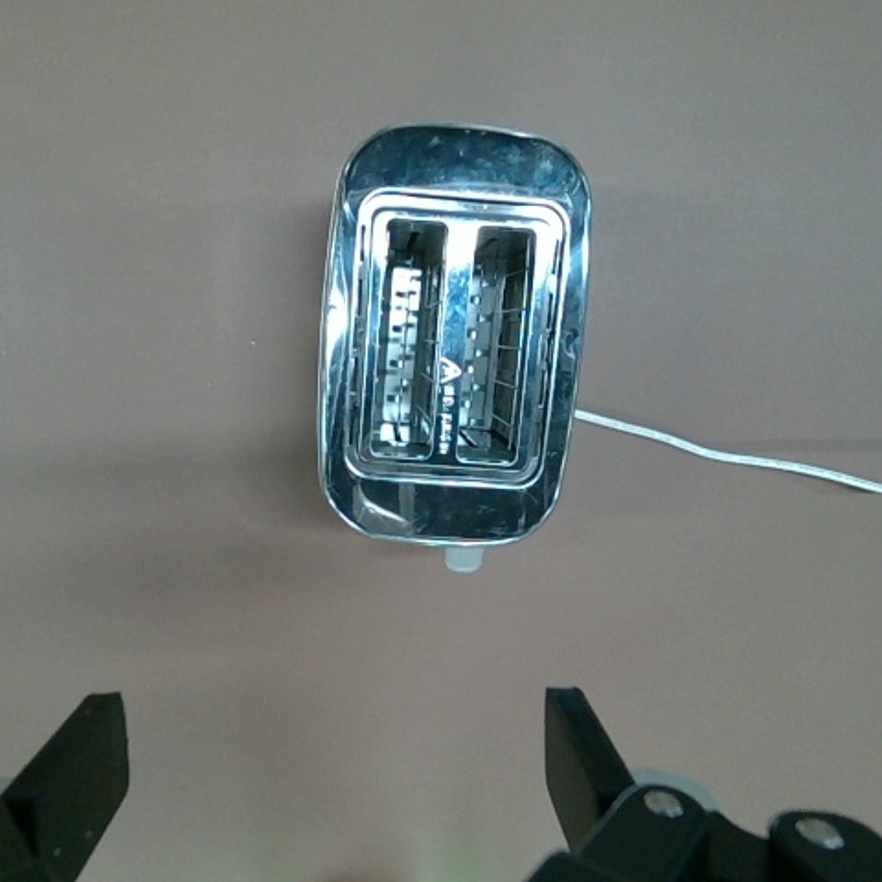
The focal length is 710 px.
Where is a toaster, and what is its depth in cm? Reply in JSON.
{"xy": [456, 340], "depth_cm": 42.2}
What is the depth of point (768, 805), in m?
0.666
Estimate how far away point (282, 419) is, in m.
0.608
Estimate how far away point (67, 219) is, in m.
0.581
